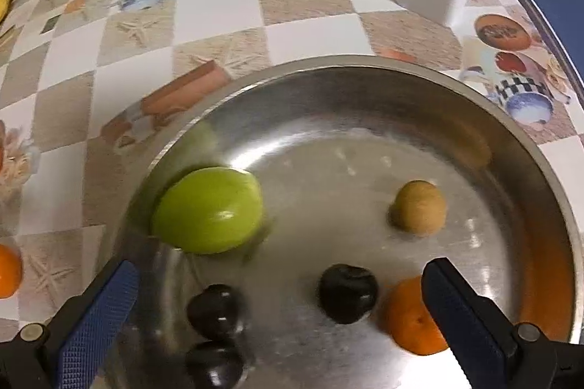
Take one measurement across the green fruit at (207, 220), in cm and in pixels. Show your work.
Actual size ~ 3.9 cm
Edge pixels: (200, 169), (212, 254)
Apparent size = sqrt((212 - 200)**2 + (254 - 169)**2) = 86 px
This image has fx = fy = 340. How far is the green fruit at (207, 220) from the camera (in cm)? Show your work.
Distance = focal length * actual size / apparent size = 340 * 3.9 / 86 = 15.4 cm
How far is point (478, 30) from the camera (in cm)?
19.9
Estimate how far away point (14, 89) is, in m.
0.238
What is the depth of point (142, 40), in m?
0.228
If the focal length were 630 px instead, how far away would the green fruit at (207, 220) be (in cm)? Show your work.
Distance = focal length * actual size / apparent size = 630 * 3.9 / 86 = 28.6 cm
